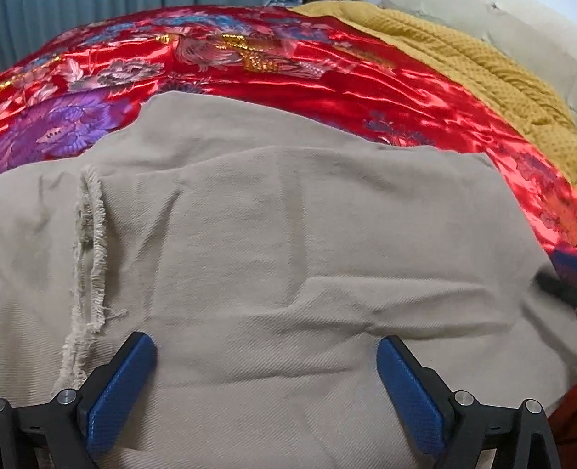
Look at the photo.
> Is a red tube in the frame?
Nope.
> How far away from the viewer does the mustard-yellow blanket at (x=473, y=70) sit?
62.1 centimeters.
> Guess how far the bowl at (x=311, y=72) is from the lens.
The camera can't see the bowl from here.
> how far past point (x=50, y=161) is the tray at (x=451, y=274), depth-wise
No tray in view, so I can't say.
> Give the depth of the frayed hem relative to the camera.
10.3 centimeters.
